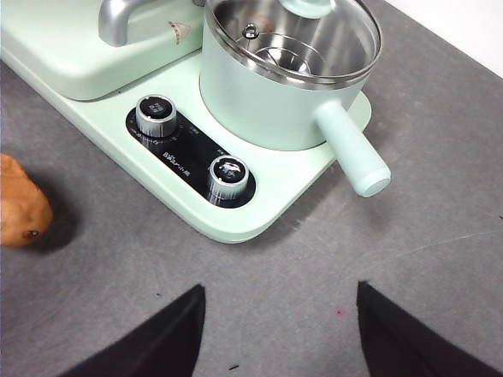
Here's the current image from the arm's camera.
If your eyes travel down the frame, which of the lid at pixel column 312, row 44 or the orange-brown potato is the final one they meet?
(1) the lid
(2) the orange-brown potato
(2) the orange-brown potato
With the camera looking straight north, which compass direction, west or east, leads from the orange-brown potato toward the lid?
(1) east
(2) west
(1) east
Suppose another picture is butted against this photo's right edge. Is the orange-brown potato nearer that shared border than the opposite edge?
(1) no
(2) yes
(1) no
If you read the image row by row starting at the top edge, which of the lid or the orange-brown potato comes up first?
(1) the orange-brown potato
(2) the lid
(2) the lid
